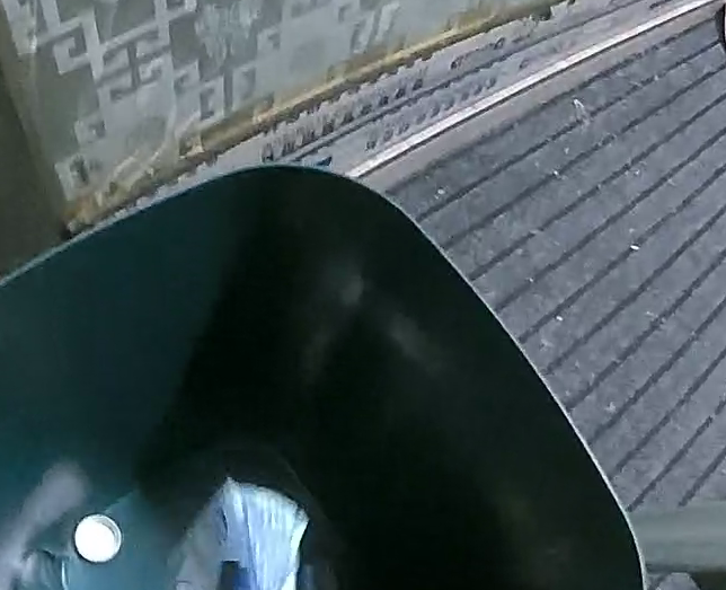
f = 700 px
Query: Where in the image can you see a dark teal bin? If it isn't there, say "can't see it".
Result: (459, 406)
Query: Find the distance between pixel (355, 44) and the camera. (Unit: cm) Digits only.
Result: 43.0
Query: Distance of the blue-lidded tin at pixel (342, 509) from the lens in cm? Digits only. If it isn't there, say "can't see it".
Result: can't see it
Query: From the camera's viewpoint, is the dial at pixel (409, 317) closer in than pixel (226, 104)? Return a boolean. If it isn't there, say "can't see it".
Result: can't see it
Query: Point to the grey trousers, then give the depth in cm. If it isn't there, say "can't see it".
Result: can't see it
